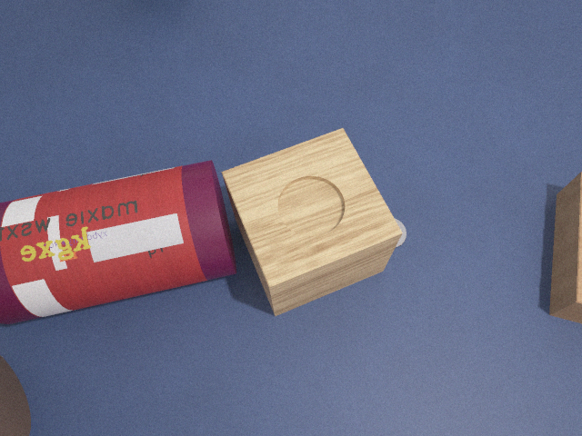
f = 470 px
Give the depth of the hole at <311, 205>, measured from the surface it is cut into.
roughly 0.3 centimeters
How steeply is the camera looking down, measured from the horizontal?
roughly 65°
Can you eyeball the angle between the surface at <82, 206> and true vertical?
roughly 79°
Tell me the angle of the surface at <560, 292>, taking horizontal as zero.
roughly 90°
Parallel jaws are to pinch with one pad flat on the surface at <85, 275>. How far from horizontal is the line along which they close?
roughly 39°
